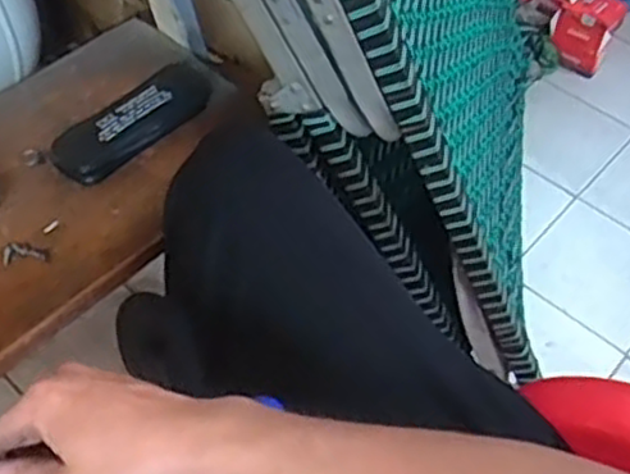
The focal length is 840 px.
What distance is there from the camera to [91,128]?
2.620ft

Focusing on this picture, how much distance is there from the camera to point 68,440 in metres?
0.439

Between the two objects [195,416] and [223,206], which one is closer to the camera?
[195,416]

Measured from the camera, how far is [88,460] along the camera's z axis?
0.435m

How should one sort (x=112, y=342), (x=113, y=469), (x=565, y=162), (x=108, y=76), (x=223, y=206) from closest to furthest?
(x=113, y=469) < (x=223, y=206) < (x=108, y=76) < (x=112, y=342) < (x=565, y=162)

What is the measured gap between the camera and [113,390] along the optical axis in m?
0.454

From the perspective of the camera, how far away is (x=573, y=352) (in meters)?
1.144

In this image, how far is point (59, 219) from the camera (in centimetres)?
77.3

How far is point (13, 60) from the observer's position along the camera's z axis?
3.488 feet

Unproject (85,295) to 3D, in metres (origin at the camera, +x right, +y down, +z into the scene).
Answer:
(-0.199, 0.050, 0.733)

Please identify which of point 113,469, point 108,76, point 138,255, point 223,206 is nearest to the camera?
point 113,469

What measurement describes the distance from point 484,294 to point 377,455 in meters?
0.494

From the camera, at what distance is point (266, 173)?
0.601 m

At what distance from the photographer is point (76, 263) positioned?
0.742 metres

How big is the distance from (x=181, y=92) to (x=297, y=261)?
353 millimetres

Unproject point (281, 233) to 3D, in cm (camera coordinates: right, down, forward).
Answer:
(-2.3, -0.2, 57.5)

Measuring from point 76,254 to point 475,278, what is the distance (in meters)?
0.408

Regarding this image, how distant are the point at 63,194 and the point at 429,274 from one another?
15.68 inches

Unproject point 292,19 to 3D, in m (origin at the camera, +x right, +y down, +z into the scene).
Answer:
(-0.018, -0.171, 0.658)

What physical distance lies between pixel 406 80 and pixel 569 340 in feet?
1.983

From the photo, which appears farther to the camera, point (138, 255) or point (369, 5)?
point (138, 255)

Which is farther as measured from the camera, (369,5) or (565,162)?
(565,162)

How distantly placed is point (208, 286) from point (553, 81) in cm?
101.3
